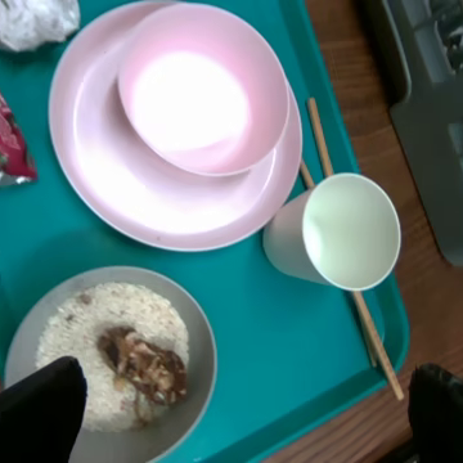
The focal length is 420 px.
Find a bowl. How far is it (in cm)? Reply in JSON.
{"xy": [203, 82], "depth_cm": 32.5}
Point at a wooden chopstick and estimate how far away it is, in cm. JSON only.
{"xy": [372, 340], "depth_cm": 35.4}
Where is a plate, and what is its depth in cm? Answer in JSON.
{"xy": [184, 211], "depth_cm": 31.1}
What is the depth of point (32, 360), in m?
0.256
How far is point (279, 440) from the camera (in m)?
0.314
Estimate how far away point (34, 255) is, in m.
0.276
